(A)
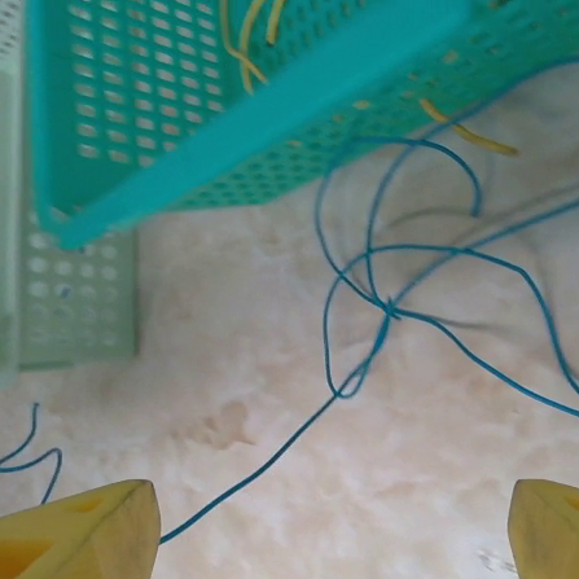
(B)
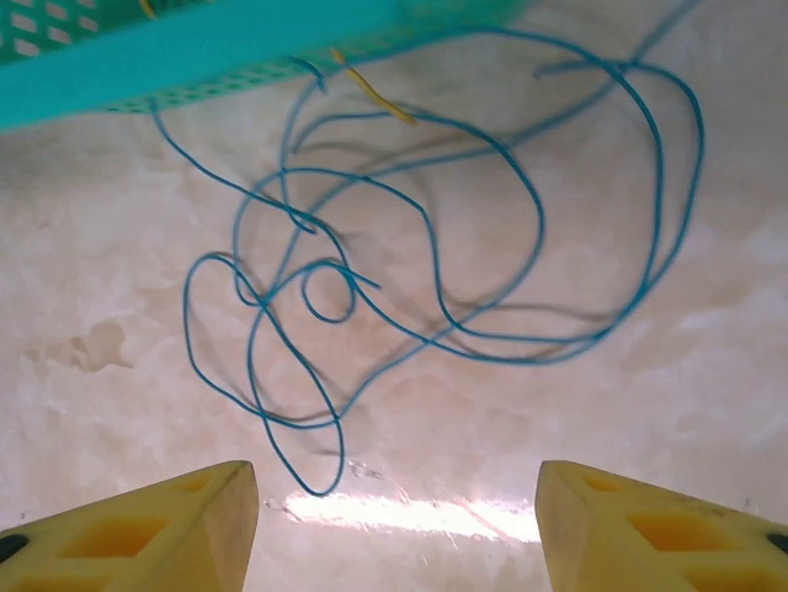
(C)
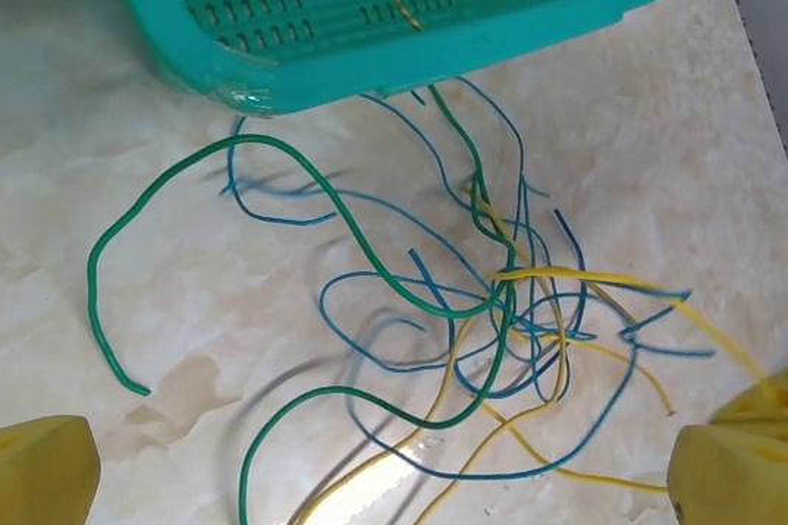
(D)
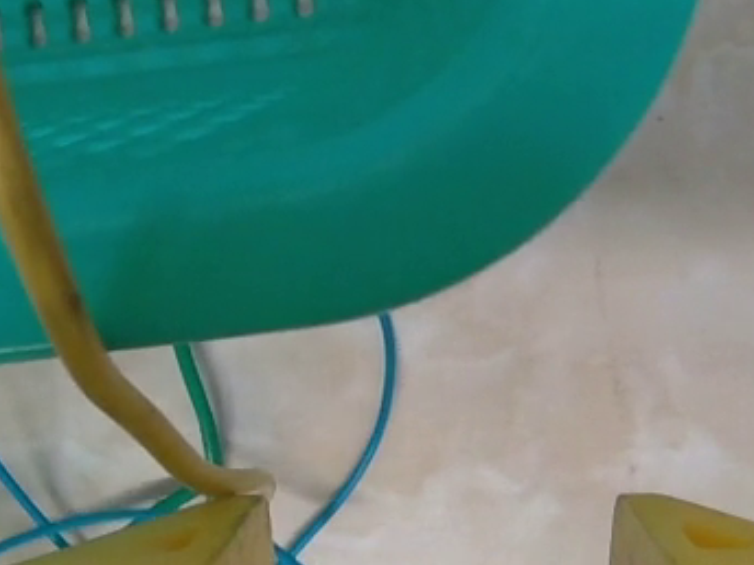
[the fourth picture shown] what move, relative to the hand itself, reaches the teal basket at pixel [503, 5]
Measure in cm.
My fingers reach the teal basket at pixel [503, 5] once I move 0.4 cm right, 5.9 cm up and 0.6 cm back.

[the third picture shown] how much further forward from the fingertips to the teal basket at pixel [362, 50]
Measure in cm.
The along-axis distance from the fingertips to the teal basket at pixel [362, 50] works out to 11.0 cm.

